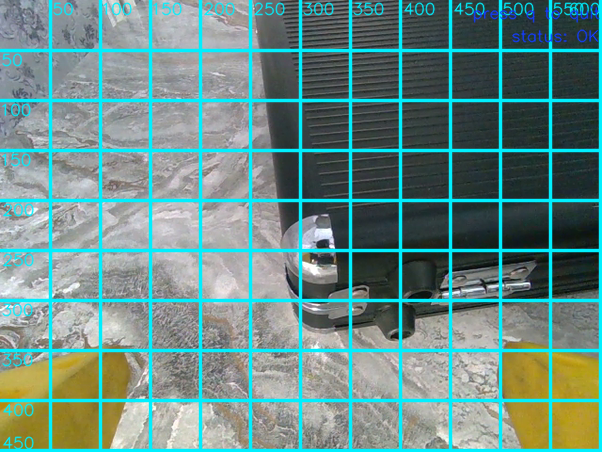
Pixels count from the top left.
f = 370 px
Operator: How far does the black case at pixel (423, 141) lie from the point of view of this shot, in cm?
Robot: The black case at pixel (423, 141) appears at a camera distance of 12.9 cm.
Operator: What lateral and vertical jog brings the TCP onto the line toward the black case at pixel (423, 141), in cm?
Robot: The gripper is lined up with the black case at pixel (423, 141) once it moves 3.9 cm to the right and 4.3 cm up.
